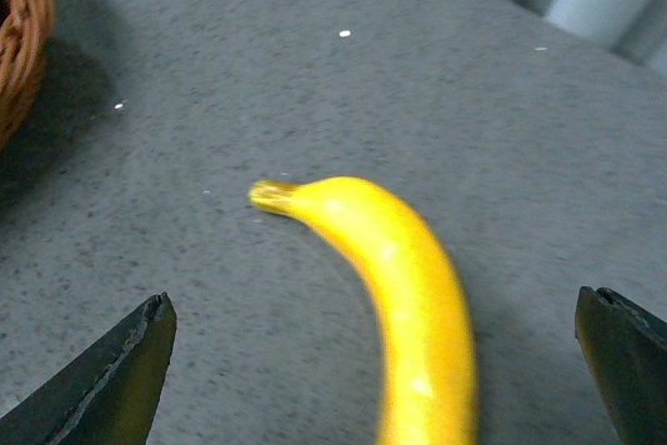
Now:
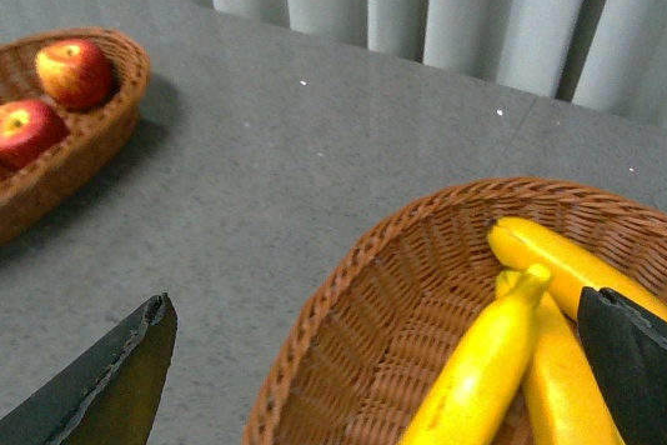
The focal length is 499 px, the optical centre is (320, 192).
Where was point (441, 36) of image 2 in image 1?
out of view
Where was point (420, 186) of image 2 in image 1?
[558, 316]
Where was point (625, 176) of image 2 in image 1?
out of view
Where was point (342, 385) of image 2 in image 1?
out of view
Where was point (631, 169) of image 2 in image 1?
out of view
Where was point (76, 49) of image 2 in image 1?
out of view
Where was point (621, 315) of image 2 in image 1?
on the gripper
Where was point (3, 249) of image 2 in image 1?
out of view
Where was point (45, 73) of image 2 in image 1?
out of view
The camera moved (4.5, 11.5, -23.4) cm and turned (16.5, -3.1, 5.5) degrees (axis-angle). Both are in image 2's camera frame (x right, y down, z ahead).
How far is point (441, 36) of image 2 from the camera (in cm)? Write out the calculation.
Match in image 1: out of view, so can't triangulate
Depth ≈ 55.3 cm
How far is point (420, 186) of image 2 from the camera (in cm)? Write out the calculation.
Match in image 1: (558, 316)
Lens distortion: small
Without the rotation = (558, 316) rotated by (-16.5, 3.1, -5.5) degrees = (644, 462)
Shift in y = 462 - 186 = 276 px
Pixels from centre = 462 - 192 = 270 px
Depth = (focal length · move down - pixels from centre · move ahead) / shift = (499 · 11.5 - 270 · (-23.4)) / 276 = (5738.5 - (-6318)) / 276 = 12056.5 / 276 = 43.7 cm
